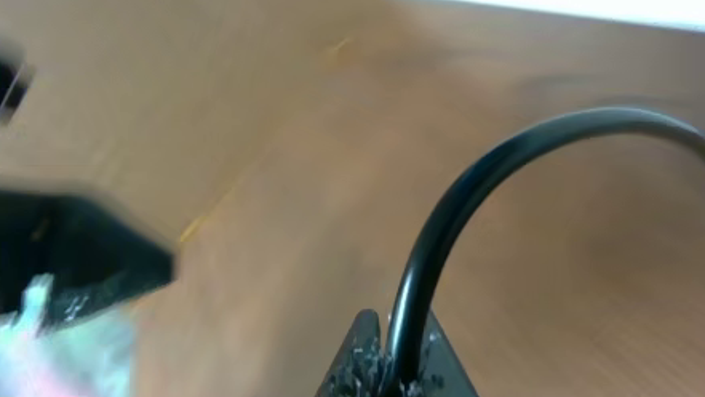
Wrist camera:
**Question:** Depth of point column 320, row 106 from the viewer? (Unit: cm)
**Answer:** Approximately 89.8 cm.

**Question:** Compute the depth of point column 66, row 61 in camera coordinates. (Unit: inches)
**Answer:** Approximately 32.9 in.

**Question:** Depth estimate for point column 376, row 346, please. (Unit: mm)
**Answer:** Approximately 85 mm.

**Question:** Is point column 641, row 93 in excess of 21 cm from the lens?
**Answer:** Yep.

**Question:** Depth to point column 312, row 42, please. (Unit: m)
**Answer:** Approximately 0.964 m.

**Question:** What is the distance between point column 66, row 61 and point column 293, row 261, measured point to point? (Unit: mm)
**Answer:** Approximately 502 mm.

